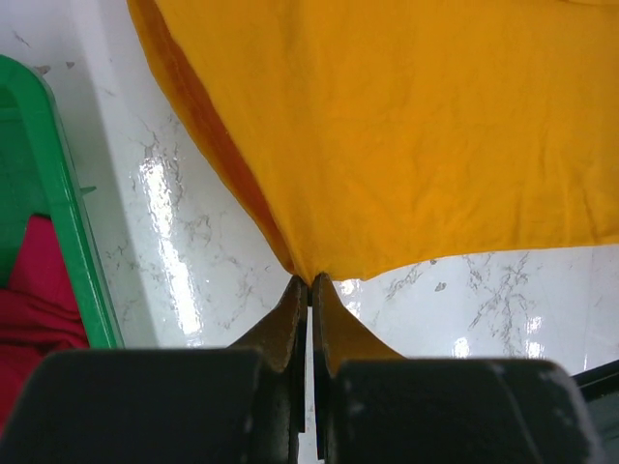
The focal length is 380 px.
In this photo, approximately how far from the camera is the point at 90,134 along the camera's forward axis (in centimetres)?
22.0

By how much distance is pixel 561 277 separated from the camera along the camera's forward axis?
0.35 m

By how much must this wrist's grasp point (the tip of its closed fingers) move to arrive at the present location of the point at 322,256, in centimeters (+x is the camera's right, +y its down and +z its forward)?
(0.7, -0.2, 11.7)

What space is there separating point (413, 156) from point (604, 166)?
190 millimetres

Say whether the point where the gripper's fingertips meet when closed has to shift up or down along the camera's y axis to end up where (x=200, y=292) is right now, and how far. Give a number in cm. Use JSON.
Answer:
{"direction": "down", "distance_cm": 2.2}

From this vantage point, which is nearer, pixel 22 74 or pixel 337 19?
pixel 22 74

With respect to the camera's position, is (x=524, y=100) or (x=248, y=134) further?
(x=524, y=100)

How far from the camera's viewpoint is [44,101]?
159 mm

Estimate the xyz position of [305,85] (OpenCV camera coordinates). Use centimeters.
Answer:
(-0.6, -9.4, 24.1)

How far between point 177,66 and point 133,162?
0.06 meters

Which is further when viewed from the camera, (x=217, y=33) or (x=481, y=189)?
(x=481, y=189)

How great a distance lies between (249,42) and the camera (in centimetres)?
22.6

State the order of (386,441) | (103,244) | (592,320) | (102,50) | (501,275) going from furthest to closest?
1. (592,320)
2. (501,275)
3. (103,244)
4. (102,50)
5. (386,441)

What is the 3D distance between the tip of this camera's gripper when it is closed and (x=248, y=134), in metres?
0.12

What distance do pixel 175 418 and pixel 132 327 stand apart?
9.96 inches

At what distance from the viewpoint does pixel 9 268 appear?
0.726 ft

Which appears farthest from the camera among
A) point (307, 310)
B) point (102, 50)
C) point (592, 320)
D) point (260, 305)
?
point (592, 320)

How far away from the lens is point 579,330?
1.241 feet

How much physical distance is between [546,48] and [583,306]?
0.813 feet

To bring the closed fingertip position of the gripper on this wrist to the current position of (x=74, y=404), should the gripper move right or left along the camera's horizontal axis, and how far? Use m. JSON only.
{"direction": "left", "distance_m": 0.018}

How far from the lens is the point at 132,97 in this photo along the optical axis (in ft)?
0.73

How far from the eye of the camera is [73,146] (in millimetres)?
219

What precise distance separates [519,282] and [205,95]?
0.996 feet

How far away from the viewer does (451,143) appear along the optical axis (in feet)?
0.93

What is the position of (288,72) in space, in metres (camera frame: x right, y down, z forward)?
(-0.017, -0.101, 0.237)

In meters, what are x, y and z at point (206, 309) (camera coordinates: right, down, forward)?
(-0.076, 0.054, 0.264)

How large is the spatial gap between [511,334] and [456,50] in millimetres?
255
